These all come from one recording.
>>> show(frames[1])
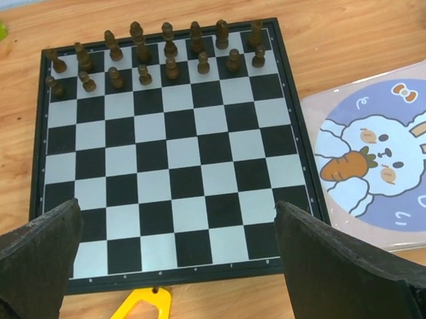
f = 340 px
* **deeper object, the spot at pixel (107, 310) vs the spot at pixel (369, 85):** spot at pixel (369, 85)
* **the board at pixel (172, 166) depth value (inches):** 14.6
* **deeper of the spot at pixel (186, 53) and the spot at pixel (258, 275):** spot at pixel (186, 53)
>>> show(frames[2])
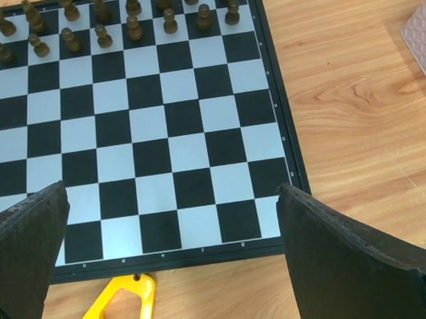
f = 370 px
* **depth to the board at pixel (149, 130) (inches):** 14.0
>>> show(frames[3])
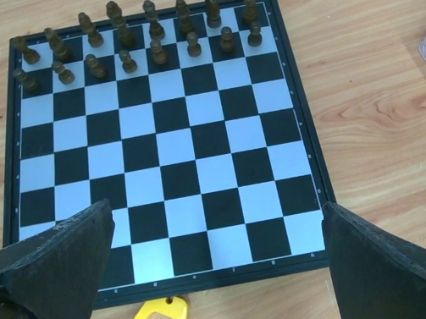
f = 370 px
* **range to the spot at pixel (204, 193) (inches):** 13.7
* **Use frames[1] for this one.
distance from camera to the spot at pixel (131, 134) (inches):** 15.2
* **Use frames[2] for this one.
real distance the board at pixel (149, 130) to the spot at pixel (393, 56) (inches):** 10.8
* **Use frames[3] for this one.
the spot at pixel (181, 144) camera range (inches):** 14.5
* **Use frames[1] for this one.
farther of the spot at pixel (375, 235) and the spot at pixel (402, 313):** spot at pixel (375, 235)
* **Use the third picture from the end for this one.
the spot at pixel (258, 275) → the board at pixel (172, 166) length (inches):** 5.6
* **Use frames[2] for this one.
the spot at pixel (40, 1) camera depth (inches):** 15.9
